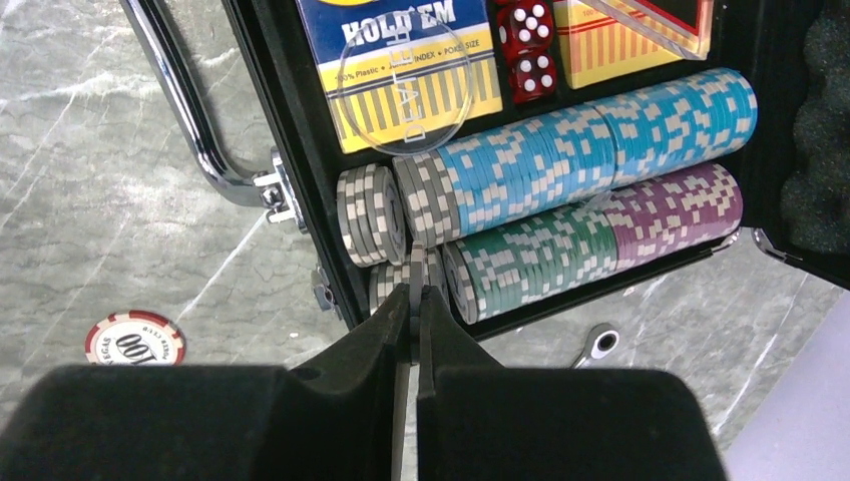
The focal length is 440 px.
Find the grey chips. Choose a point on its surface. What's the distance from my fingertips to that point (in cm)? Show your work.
Where the fingertips would meet: pixel (416, 293), depth ≈ 14.9 cm
Grey chips: pixel (376, 215), depth ≈ 16.0 cm
Forward = object depth - fingertip depth = 16.0 - 14.9 = 1.1 cm
Right of the fingertips ≈ -1.5 cm
Down from the fingertips ≈ -2.7 cm
Total distance = √(forward² + right² + down²) = √(1.1² + (-1.5)² + (-2.7)²) = 3.3 cm
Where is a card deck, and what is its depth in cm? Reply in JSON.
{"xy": [332, 48], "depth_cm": 14.9}
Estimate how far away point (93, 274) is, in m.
0.19
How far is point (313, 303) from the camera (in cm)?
22.0
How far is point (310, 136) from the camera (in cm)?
14.6
